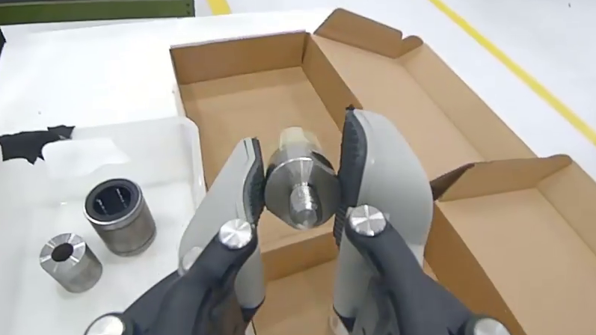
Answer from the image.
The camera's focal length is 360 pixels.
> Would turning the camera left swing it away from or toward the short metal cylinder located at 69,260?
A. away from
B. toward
B
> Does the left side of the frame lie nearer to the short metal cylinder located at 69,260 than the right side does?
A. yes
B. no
A
